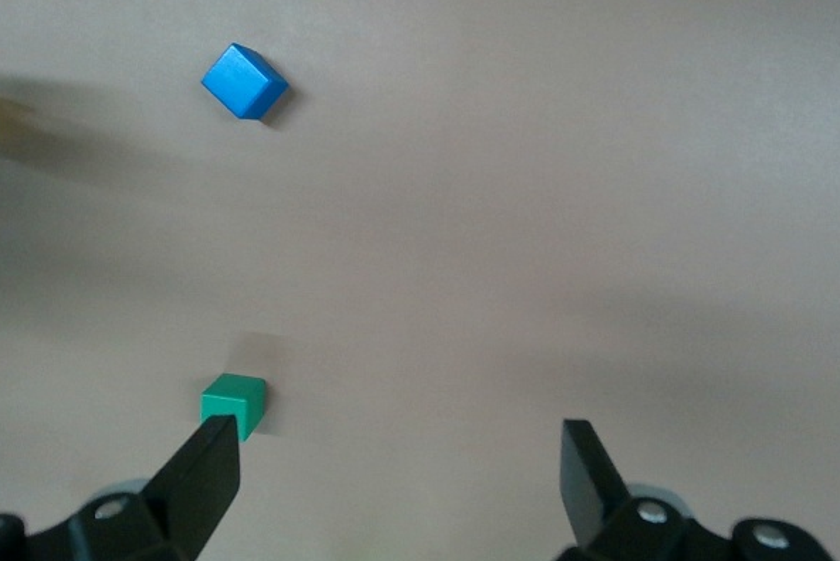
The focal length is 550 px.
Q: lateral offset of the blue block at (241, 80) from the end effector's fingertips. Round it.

0.17 metres to the left

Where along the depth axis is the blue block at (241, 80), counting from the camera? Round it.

0.50 metres

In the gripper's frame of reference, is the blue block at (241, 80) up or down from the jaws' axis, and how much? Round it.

0.16 metres up

